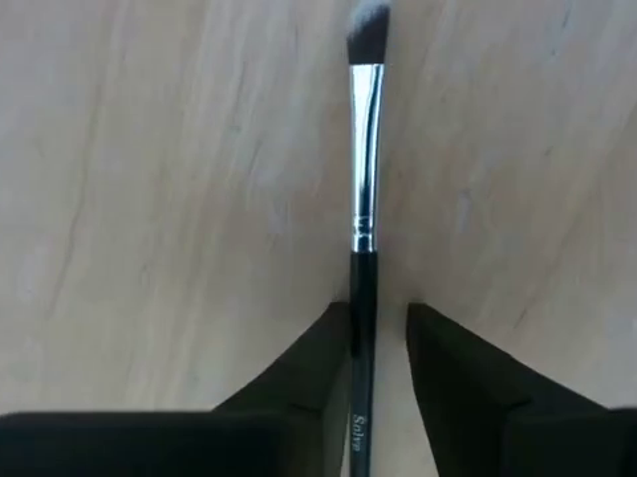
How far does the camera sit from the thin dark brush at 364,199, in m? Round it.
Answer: Around 0.08 meters.
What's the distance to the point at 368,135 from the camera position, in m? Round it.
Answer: Around 0.07 meters.
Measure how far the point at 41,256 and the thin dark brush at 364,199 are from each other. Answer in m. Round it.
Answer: Around 0.06 meters.
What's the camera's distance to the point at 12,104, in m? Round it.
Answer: Around 0.08 meters.
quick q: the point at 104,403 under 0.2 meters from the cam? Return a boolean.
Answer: True
